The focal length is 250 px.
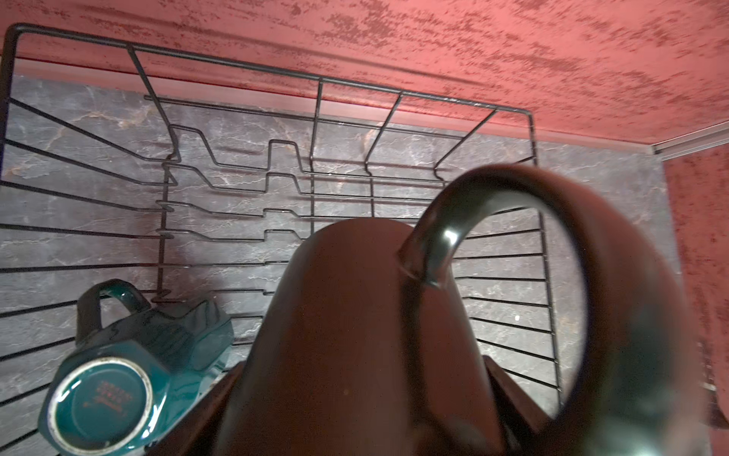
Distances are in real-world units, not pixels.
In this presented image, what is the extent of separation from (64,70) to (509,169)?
428mm

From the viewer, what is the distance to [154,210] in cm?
27.3

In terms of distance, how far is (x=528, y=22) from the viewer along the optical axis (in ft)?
0.828

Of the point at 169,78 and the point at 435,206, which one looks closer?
the point at 435,206

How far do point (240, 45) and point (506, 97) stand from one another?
0.357 m

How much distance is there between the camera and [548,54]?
296 millimetres

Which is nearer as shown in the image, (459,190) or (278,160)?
(459,190)

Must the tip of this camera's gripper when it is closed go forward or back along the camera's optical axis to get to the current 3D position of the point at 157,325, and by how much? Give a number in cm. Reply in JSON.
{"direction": "forward", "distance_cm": 7.8}

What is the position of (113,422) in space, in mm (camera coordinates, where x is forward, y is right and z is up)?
(139, -136, -101)

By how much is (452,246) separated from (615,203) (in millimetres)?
643

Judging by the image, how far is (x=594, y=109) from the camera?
16.47 inches

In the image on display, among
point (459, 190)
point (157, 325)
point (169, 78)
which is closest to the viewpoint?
point (459, 190)

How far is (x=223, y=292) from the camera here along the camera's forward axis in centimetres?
28.0

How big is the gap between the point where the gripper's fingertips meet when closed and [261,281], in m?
0.232

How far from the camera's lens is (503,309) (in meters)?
0.396

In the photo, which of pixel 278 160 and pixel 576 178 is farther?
pixel 576 178

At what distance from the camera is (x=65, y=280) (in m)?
0.245

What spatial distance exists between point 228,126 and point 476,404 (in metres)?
0.344

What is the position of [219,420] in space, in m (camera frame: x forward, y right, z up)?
(0.076, -0.043, -0.054)

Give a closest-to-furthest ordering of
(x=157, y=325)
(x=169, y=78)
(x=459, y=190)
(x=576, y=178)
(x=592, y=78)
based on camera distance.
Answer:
(x=459, y=190) < (x=157, y=325) < (x=169, y=78) < (x=592, y=78) < (x=576, y=178)

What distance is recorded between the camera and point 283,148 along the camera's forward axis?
322 mm

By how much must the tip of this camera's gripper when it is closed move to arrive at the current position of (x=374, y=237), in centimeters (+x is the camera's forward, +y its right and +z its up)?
(-0.6, 0.4, 4.7)

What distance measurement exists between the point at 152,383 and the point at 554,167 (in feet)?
1.959

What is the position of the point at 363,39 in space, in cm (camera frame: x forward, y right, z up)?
(26.7, 0.1, 18.3)

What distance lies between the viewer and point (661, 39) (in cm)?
28.3

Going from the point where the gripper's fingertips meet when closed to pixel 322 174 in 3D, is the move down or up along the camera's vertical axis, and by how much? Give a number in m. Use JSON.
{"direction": "up", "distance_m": 0.109}

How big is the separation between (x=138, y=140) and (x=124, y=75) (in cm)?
7.2
